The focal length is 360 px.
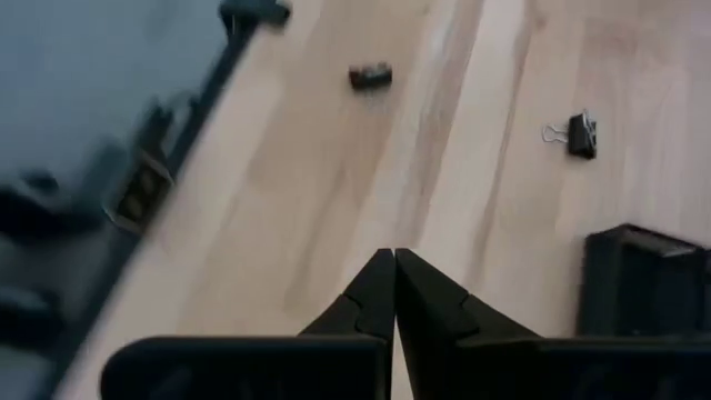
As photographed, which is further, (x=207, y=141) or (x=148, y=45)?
(x=148, y=45)

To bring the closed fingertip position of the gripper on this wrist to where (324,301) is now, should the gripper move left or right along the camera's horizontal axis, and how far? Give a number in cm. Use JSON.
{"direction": "left", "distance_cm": 3.2}

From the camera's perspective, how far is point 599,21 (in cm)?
32.9

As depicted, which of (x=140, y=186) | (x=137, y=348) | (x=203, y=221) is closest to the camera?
(x=137, y=348)

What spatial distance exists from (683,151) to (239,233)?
1.166ft

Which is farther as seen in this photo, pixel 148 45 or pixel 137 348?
pixel 148 45

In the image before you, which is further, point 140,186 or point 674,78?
point 674,78

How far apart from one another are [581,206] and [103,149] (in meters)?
0.330

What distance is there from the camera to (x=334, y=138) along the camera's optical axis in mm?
281

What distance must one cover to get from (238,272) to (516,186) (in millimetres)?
214

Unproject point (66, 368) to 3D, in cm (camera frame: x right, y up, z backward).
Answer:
(-18.3, -10.5, -22.4)

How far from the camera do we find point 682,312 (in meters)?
0.238

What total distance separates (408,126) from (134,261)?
0.223m

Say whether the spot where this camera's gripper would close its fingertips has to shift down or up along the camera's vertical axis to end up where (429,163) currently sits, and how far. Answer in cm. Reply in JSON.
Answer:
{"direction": "up", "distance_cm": 4.7}

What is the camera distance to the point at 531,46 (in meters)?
0.318

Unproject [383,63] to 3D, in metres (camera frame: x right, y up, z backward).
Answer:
(0.023, 0.116, -0.304)

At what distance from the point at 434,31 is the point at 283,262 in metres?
0.238

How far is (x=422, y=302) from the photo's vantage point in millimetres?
70

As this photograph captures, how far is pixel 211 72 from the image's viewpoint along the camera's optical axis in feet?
0.969

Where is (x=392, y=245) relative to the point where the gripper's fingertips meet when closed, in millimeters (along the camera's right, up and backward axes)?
(15, -13, -147)

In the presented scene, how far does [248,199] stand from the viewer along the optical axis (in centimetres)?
26.3

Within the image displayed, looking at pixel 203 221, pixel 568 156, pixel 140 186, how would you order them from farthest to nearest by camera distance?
pixel 568 156, pixel 203 221, pixel 140 186

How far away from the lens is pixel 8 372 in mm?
222

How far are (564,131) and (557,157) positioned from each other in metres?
0.025

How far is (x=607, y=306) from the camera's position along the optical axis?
0.720ft

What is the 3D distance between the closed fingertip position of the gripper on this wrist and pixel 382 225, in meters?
0.151

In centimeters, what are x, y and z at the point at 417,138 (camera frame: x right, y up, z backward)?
(4.7, 5.0, -28.4)
